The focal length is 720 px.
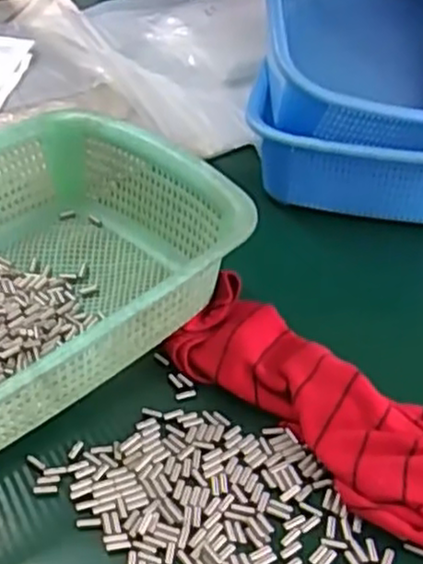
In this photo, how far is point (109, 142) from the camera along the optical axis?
1.807 ft

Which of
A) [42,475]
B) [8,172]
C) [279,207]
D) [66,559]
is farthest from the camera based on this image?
[279,207]

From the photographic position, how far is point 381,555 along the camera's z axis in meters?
0.370

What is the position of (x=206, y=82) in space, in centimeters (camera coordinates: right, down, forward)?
(-0.7, -21.0, 79.9)

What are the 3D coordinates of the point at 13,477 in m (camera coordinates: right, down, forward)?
(-0.115, 0.113, 0.397)

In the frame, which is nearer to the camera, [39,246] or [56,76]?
[39,246]

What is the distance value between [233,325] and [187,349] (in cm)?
3.5

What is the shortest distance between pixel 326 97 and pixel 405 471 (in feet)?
0.969

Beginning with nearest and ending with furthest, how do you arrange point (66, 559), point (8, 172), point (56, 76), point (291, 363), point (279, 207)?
point (66, 559) < point (291, 363) < point (8, 172) < point (279, 207) < point (56, 76)

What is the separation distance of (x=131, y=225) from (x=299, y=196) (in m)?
0.147

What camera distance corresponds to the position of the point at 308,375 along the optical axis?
42.9 cm

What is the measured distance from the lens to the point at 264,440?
42.3 cm

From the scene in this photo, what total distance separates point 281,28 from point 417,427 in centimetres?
50.6

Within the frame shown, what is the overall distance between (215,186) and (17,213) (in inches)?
6.84

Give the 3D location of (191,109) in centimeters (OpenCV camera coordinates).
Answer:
(-2.3, -17.7, 77.5)

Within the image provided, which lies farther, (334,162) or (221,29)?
(221,29)

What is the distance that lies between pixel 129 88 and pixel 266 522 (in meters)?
0.549

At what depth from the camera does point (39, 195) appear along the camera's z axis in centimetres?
57.3

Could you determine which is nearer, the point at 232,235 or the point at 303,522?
the point at 303,522

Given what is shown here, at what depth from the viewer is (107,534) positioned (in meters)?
0.371

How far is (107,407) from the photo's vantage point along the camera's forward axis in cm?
44.1

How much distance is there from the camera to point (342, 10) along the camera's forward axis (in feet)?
2.545

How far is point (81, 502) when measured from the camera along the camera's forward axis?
1.263 feet
